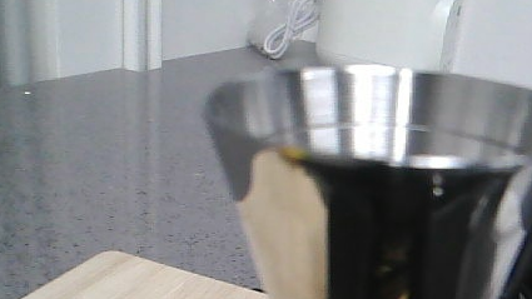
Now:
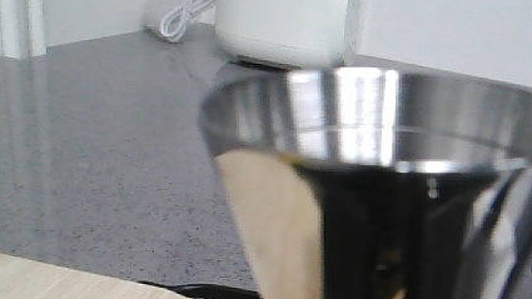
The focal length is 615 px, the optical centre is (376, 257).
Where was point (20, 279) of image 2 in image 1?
[149, 280]
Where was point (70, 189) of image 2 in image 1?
[186, 196]
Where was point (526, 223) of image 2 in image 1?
on the gripper
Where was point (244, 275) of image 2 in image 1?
hidden
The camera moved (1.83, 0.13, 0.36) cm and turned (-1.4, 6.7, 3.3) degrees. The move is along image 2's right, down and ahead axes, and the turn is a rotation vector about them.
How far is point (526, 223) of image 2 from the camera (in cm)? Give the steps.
In image 1: it moves with the camera, so can't triangulate
Depth by eye ≈ 6.7 cm
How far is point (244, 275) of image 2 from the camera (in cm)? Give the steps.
In image 1: hidden, so can't triangulate
Depth by eye ≈ 37.3 cm
